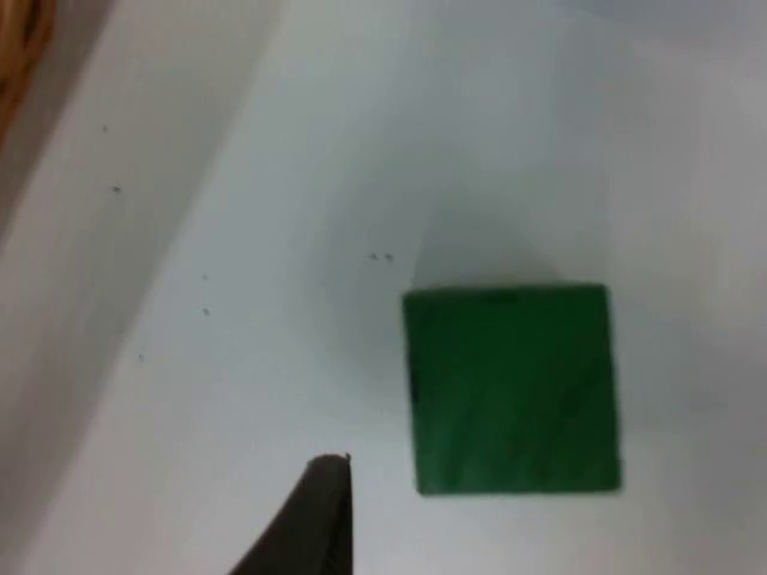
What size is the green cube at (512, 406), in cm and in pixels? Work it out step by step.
Actual size ≈ 5.0 cm
Opposite edges: (506, 285), (517, 492)
Apparent size = sqrt((517 - 506)^2 + (492 - 285)^2) = 207 px
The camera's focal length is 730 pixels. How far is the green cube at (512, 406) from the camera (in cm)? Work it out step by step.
Distance from the camera = focal length * actual size / apparent size = 730 * 5.0 / 207 = 17.6 cm
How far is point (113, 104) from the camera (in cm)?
23.1
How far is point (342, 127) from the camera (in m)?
0.225
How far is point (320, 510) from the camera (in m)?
0.095
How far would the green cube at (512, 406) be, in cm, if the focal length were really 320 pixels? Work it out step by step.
Distance from the camera = focal length * actual size / apparent size = 320 * 5.0 / 207 = 7.7 cm
